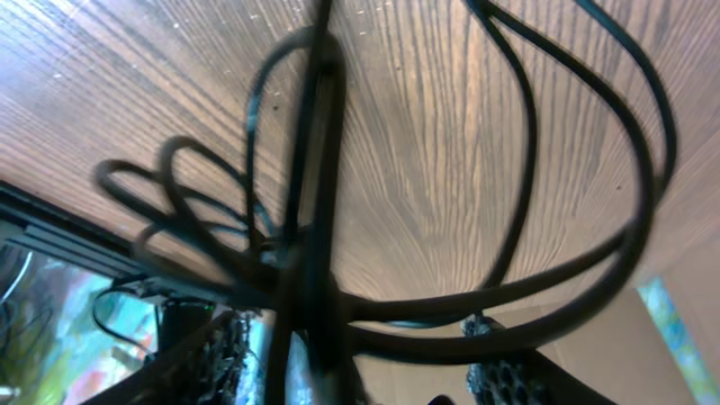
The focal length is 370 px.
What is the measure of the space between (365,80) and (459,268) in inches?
16.07

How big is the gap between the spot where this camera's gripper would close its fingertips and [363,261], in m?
0.414

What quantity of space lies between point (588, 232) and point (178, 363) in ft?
1.858

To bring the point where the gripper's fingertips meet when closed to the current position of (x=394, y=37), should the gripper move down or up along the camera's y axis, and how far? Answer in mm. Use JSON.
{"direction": "up", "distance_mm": 132}

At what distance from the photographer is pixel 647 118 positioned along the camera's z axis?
0.309 meters

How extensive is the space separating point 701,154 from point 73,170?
0.577 metres

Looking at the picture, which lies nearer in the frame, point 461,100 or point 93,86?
point 93,86

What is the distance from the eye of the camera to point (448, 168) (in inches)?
13.37

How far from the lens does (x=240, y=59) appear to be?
0.714 ft

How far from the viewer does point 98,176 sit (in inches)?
11.51

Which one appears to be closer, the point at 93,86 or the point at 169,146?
the point at 93,86

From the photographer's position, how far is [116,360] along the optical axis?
1.161 m

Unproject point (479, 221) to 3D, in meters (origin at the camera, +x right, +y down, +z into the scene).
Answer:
(0.143, 0.022, 0.440)

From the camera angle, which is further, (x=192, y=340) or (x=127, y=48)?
(x=127, y=48)

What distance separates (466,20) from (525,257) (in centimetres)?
44.6

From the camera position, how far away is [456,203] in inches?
15.56

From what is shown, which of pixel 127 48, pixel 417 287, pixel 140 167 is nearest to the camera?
pixel 127 48

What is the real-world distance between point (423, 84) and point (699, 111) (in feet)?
0.828

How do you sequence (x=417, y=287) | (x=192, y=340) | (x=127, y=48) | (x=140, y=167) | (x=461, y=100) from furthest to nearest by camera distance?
(x=417, y=287) → (x=140, y=167) → (x=461, y=100) → (x=127, y=48) → (x=192, y=340)

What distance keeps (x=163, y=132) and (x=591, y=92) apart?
31.8 centimetres

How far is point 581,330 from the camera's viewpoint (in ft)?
2.688

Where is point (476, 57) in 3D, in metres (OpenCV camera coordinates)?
(0.075, -0.094, 0.236)

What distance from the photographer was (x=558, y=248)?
0.549 m

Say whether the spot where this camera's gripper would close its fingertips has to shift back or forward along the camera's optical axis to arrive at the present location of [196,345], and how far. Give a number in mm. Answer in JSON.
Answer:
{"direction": "back", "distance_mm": 22}

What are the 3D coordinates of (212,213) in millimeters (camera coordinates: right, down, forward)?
(-146, 10, 357)

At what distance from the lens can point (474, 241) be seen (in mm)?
492

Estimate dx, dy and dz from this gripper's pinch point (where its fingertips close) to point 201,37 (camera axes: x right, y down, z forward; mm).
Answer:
(-88, -126, 108)
